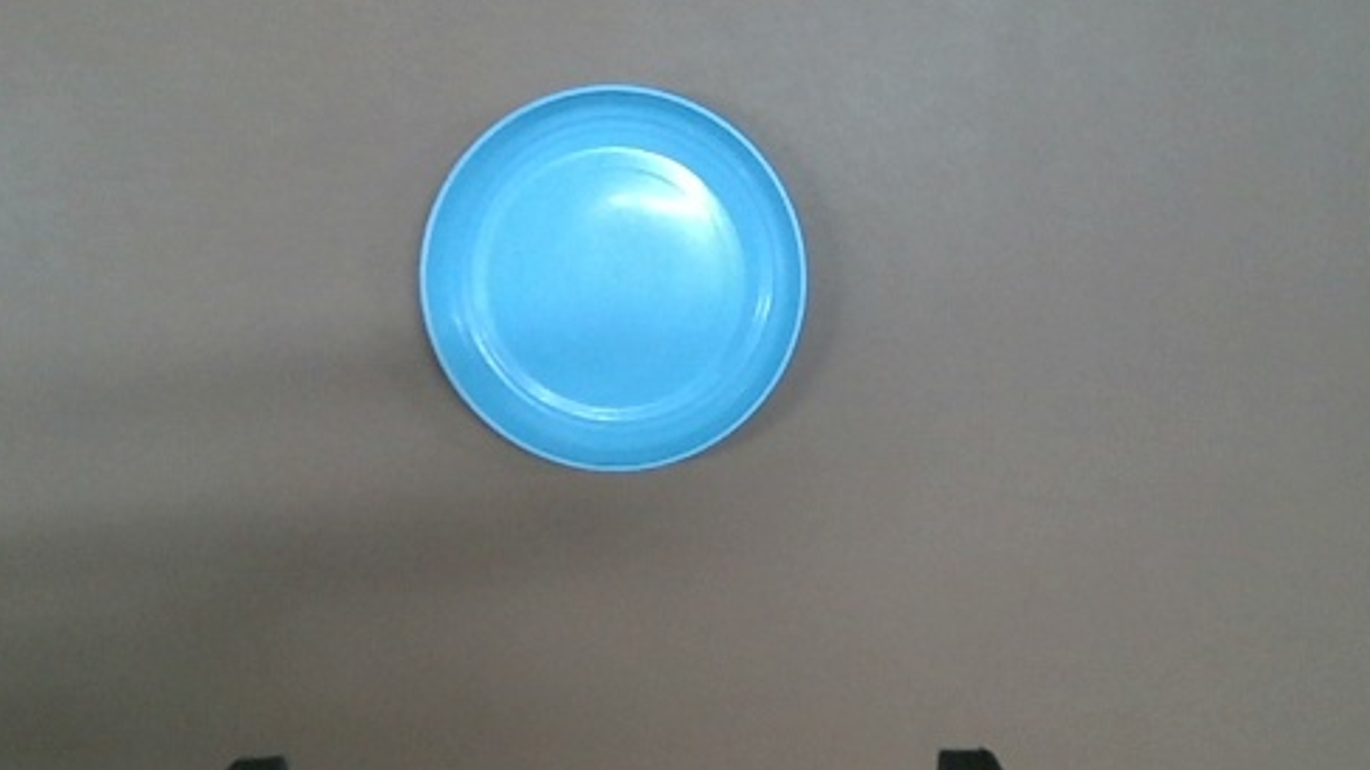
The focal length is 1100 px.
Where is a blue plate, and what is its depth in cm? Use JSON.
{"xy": [615, 280], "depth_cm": 57.7}
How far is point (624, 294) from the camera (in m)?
0.58
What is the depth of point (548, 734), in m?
0.62
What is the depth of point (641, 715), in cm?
61.8
